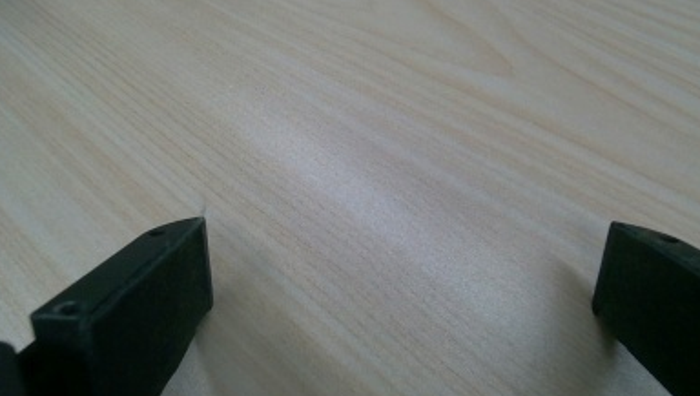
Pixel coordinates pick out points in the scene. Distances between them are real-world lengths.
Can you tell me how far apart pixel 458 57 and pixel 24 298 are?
14.3cm

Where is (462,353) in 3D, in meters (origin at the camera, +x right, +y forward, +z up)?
(0.026, 0.091, -0.036)

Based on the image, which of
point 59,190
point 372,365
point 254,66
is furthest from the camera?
point 254,66

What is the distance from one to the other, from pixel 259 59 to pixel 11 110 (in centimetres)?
7.9

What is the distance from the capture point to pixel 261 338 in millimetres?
94

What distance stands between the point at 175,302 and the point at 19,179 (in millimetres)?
85

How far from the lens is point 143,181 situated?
11.5 centimetres

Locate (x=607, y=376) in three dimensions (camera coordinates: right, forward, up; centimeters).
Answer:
(5.9, 8.7, -4.1)

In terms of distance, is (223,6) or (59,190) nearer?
(59,190)

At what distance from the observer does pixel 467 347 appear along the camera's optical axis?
0.300 ft

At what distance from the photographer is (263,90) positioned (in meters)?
0.129

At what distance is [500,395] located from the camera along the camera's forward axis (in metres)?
0.087

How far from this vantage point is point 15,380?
4.6 cm

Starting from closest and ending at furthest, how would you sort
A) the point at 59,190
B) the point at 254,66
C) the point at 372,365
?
the point at 372,365 → the point at 59,190 → the point at 254,66

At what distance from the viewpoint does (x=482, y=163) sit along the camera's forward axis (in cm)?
11.5

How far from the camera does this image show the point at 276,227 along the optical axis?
0.352 ft

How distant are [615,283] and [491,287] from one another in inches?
1.09

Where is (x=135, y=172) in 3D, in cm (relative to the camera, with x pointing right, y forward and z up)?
(-6.2, 11.6, 0.7)

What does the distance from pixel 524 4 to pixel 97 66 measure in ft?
0.505

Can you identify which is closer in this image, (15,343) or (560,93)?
(15,343)

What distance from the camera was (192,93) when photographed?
13.0cm

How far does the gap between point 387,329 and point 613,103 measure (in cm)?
10.2

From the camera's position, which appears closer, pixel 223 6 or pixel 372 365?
pixel 372 365
